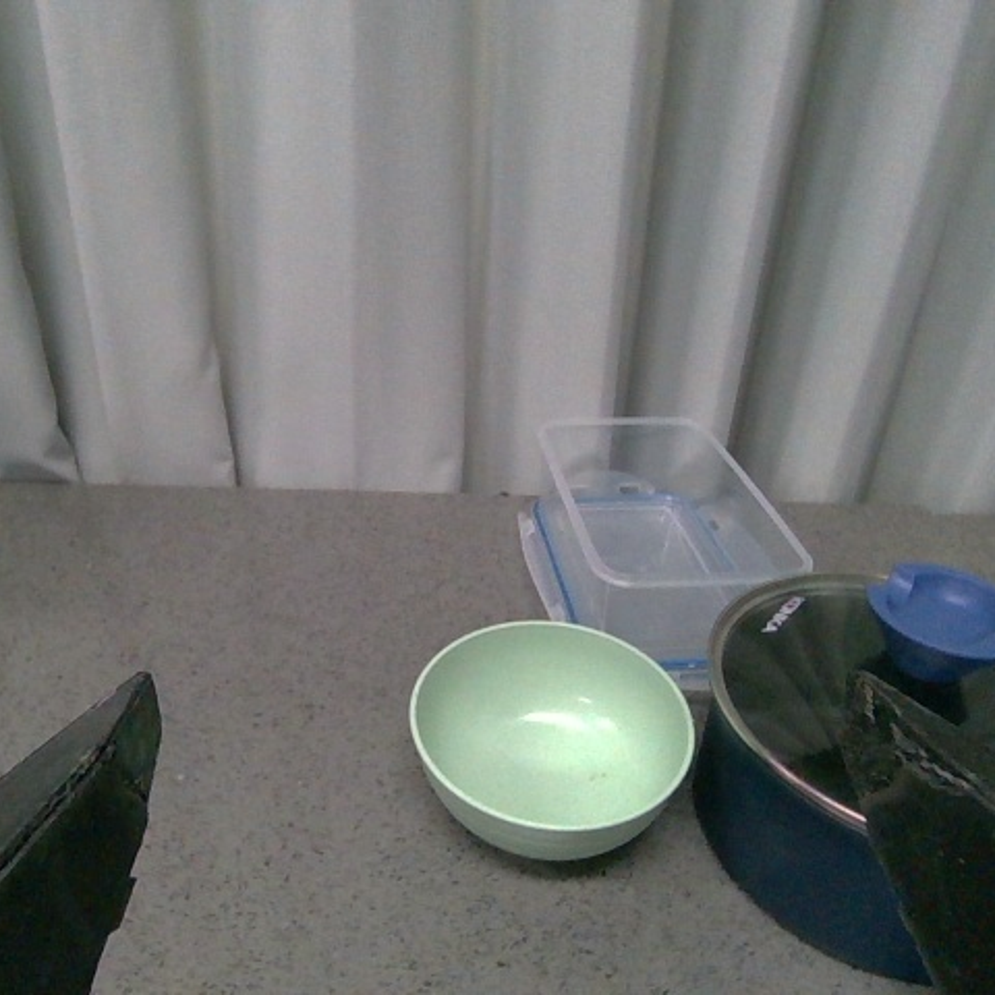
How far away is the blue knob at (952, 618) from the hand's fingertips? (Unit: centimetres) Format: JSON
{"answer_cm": 31.4}
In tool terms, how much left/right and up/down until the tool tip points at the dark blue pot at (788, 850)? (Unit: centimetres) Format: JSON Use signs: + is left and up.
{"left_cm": -14.5, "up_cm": -22.1}
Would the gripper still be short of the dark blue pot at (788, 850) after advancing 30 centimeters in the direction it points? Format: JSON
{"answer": false}
